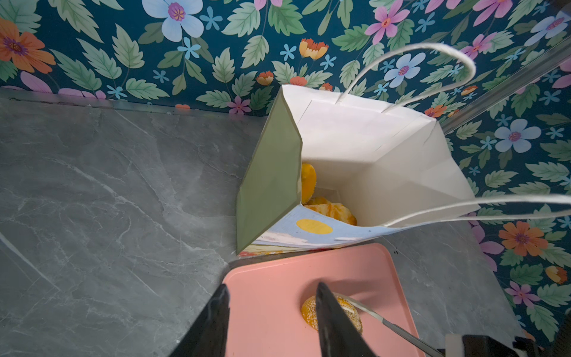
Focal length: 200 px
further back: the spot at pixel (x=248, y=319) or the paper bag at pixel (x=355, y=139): the spot at pixel (x=248, y=319)
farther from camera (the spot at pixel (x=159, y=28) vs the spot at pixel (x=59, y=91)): the spot at pixel (x=59, y=91)
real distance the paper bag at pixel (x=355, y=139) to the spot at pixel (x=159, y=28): 36.4 cm
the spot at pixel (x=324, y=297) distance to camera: 8.2 cm
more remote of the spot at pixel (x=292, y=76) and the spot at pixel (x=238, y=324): the spot at pixel (x=292, y=76)
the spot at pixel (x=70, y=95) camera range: 40.8 cm
